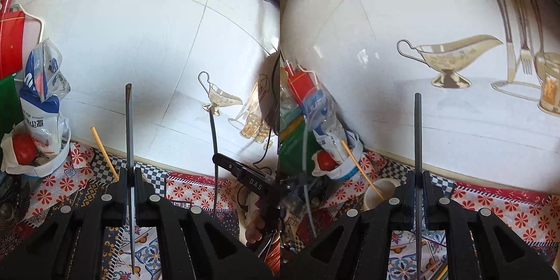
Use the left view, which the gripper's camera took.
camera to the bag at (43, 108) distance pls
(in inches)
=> 6.9 in.
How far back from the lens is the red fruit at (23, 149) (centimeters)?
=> About 20.7 cm.
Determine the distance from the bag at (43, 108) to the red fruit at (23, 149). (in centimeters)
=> My estimate is 12.2 cm.
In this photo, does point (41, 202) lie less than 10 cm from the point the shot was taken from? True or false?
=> false
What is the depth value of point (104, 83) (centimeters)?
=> Close to 26.2 cm.
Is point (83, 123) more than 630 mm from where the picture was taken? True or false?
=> false
